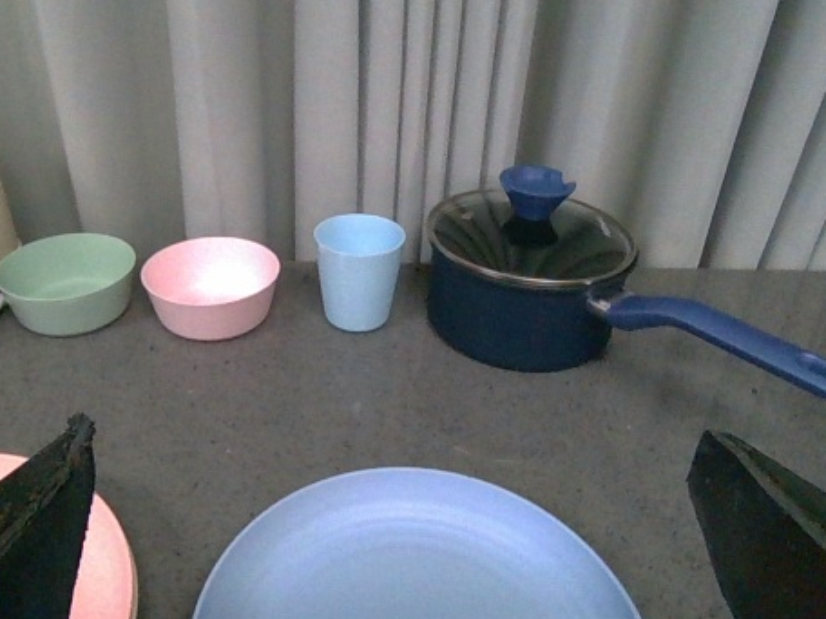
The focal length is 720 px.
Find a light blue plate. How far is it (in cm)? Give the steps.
Position in the image: (421, 609)
Opposite edges: (201, 590), (625, 590)
Apparent size = 625 − 201 = 424 px
Real size ≈ 21.7 cm
Depth = focal length × real size ÷ apparent size = 720 × 21.7 ÷ 424 = 36.8 cm
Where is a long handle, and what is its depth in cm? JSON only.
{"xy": [736, 344], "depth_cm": 45.0}
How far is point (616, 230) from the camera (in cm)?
59.9
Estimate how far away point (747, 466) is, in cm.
8.9
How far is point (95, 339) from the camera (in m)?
0.60
